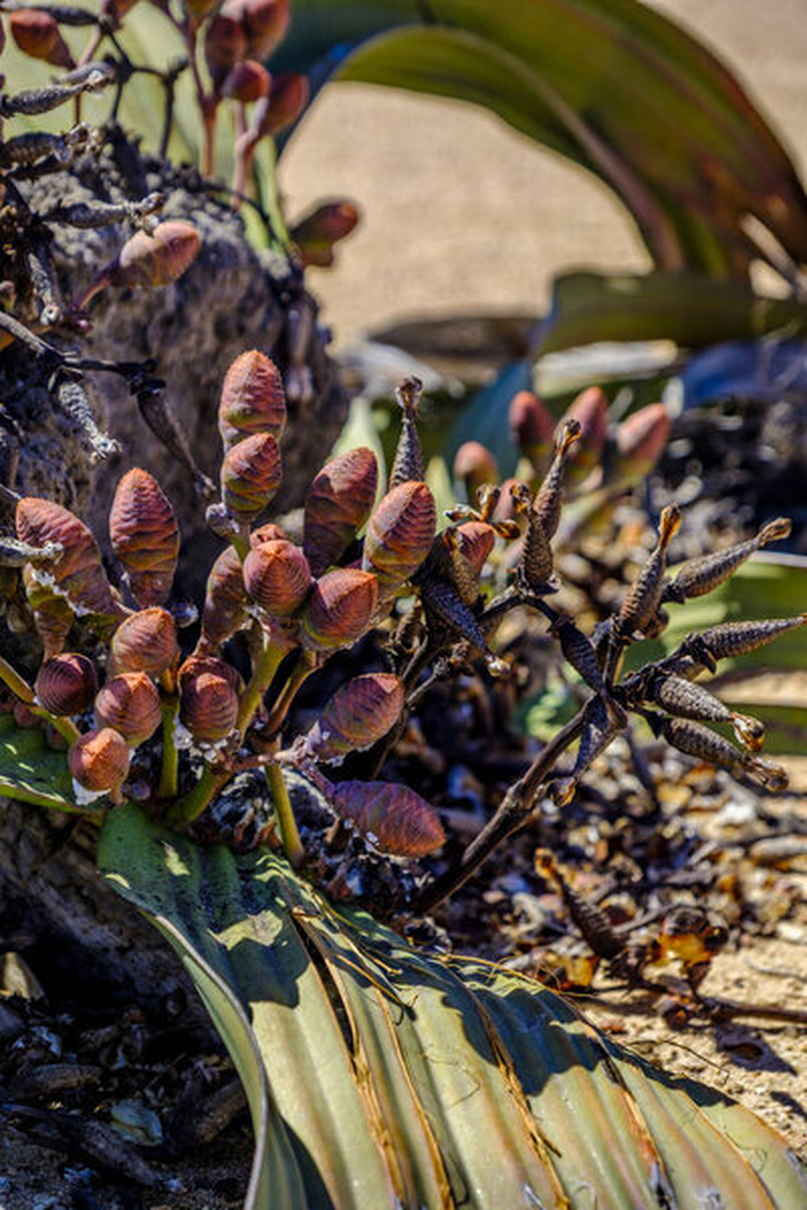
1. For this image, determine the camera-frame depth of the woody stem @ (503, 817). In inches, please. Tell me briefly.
I'd say 26.2 in.
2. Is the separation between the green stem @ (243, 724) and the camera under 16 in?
no
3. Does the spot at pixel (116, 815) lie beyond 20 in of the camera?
yes
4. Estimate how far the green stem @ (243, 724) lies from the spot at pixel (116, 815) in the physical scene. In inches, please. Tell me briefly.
I'd say 1.9 in.
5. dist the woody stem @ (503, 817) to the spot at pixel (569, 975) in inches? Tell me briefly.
Straight line: 3.9 in.
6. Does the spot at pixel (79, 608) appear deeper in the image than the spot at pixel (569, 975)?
no
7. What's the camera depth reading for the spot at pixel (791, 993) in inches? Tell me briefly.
Depth: 29.5 in.
